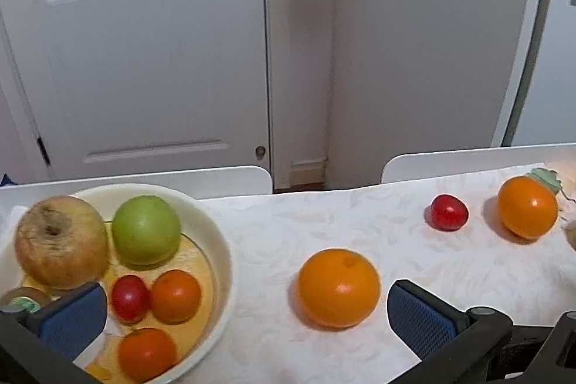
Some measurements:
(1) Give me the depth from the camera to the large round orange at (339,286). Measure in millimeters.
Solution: It's 274mm away.
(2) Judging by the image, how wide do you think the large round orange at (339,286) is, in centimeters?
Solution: Around 5.6cm, I'd say.
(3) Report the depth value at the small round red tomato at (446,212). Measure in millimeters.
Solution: 346mm or so.
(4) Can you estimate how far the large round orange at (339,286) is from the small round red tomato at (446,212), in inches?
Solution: About 5.5in apart.
